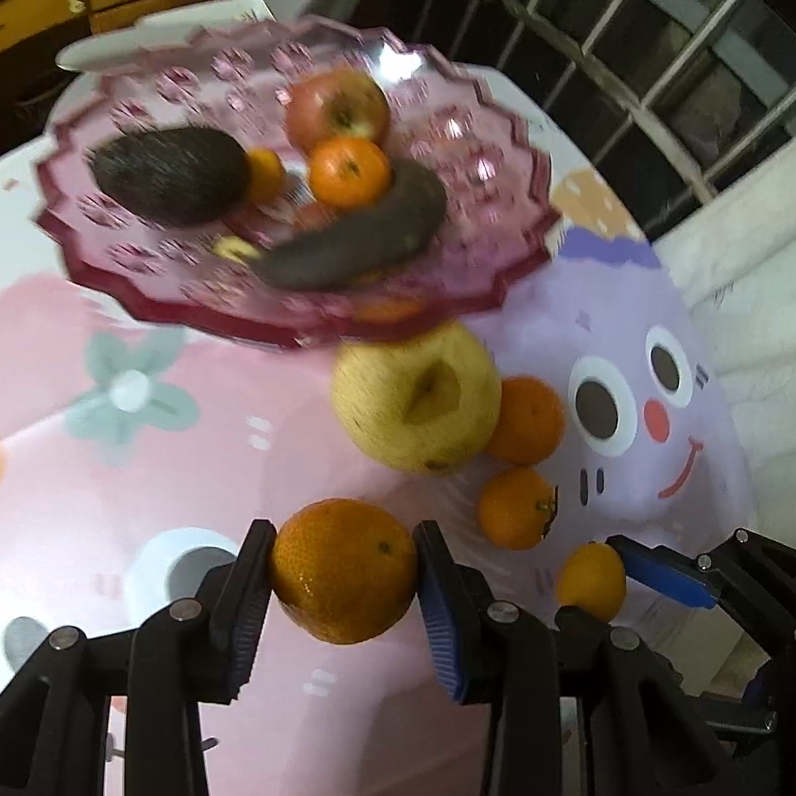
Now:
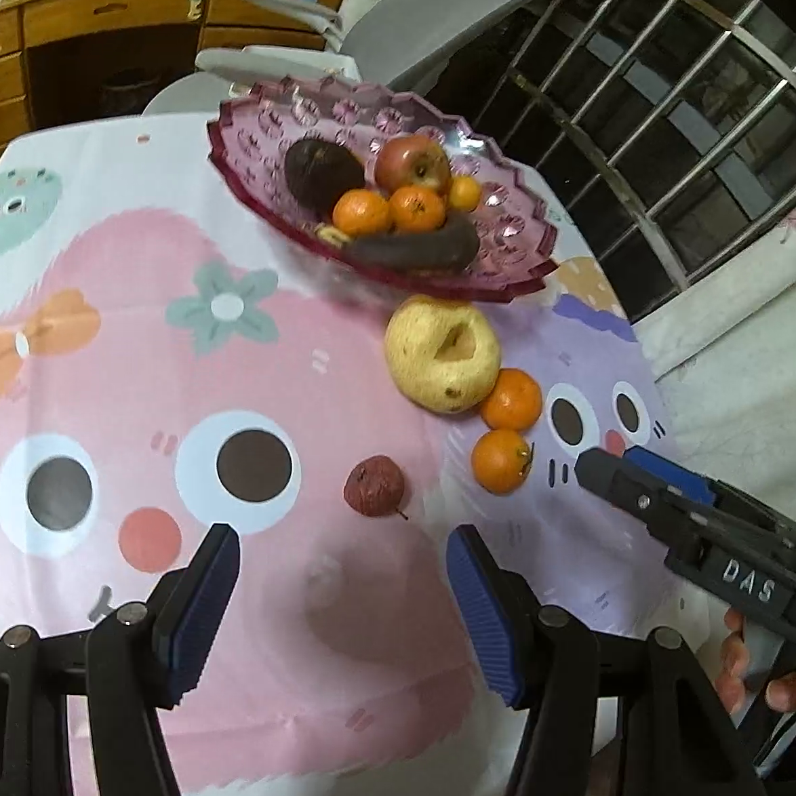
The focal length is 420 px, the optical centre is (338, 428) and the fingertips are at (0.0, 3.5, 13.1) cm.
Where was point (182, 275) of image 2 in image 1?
[73, 363]
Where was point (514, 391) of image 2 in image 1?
[525, 413]
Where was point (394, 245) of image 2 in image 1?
[319, 247]
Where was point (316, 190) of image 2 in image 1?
[188, 200]
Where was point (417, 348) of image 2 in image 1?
[373, 420]
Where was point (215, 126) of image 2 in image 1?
[46, 164]
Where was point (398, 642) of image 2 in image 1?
[416, 732]
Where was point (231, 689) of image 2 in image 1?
out of view
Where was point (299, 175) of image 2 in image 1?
[152, 194]
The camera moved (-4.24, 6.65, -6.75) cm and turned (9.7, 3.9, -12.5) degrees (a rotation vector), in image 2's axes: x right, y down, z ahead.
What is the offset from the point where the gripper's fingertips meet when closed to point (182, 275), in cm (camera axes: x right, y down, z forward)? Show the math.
Match in image 1: (73, 363)
Lens distortion: too large to triangulate
Estimated depth ≈ 25.0 cm
Right of the camera ≈ -10.3 cm
Down from the camera ≈ -10.1 cm
Offset = (right, down, depth) − fingertips = (-10.3, -10.1, 25.0) − (0.0, 3.5, 13.1) = (-10.3, -13.6, 11.9) cm
Between the fingers? no
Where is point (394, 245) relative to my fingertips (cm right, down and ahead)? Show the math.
Match in image 1: (319, 247)
Lens distortion: too large to triangulate
Estimated depth ≈ 24.5 cm
Right of the camera ≈ 3.5 cm
Down from the camera ≈ -11.6 cm
Offset = (right, down, depth) − fingertips = (3.5, -11.6, 24.5) − (0.0, 3.5, 13.1) = (3.5, -15.1, 11.4) cm
Between the fingers? no
